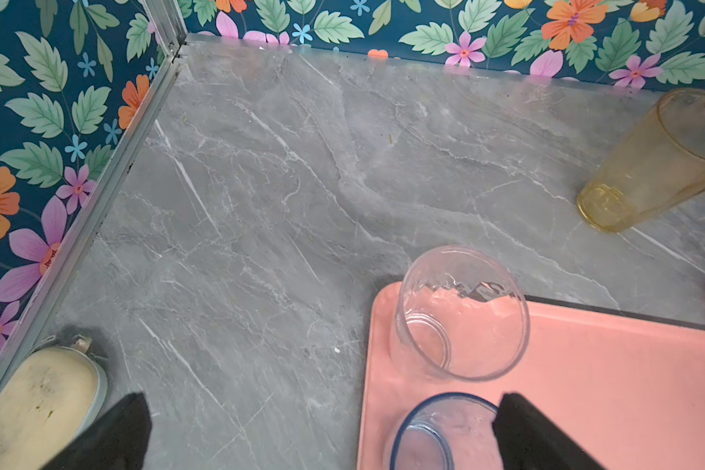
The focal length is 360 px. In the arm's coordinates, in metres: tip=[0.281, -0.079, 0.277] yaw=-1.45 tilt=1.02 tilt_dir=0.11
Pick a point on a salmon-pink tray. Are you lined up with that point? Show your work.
Salmon-pink tray: pixel (671, 400)
Going straight down, the gripper lands at: (325, 436)
Offset right in the image: about 0.321 m
Offset up in the image: about 0.024 m
Image right, in the arm's axes = (cos(yaw), sin(yaw)) = (cos(-1.45), sin(-1.45)) = (0.121, -0.993)
Image up, in the arm's axes = (-sin(yaw), cos(yaw)) = (0.993, 0.121)
Move = offset right * image right + offset up * image up = 0.321 * (0.121, -0.993) + 0.024 * (0.993, 0.121) = (0.063, -0.316) m
Goal = tip + move = (0.281, -0.079) + (0.063, -0.316) = (0.344, -0.395) m
Distance to move = sqrt(0.063^2 + (-0.316)^2) = 0.322 m
Lined up (within 0.02 m)? 0.322 >= 0.02, so no
